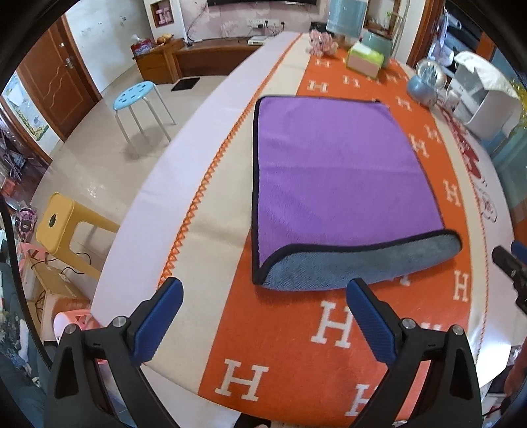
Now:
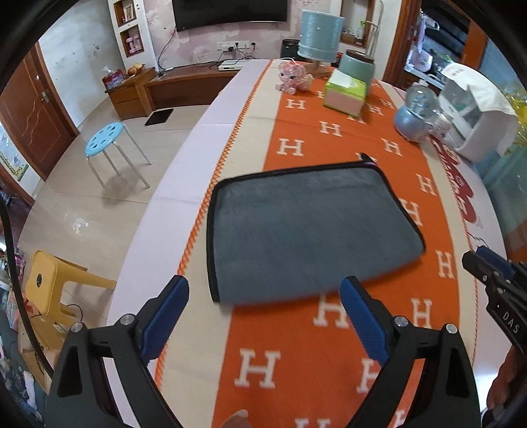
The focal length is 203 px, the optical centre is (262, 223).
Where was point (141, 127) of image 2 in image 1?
[167, 92]
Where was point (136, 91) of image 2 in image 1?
[164, 58]
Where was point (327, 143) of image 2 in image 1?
[348, 89]
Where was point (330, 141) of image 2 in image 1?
[351, 88]
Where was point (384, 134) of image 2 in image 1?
[397, 93]
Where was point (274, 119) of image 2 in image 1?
[304, 69]
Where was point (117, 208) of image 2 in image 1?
[138, 162]
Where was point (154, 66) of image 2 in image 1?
[183, 37]
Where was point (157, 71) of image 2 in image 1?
[186, 41]
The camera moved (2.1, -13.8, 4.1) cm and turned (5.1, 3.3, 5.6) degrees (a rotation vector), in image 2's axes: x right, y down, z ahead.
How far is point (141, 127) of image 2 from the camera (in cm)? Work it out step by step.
In image 1: (167, 92)
Lens distortion: too large to triangulate
Estimated depth ≈ 165.4 cm
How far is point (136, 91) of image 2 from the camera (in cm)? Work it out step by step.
In image 1: (164, 58)
Lens distortion: too large to triangulate
Estimated depth ≈ 145.9 cm
